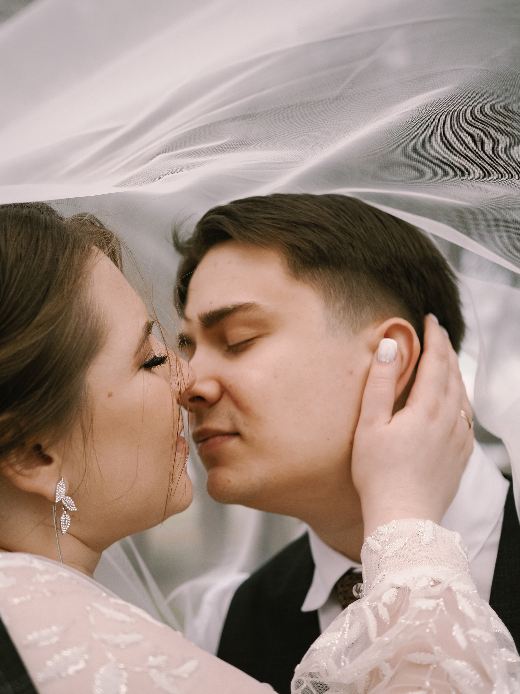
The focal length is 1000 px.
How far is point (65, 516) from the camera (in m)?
0.620
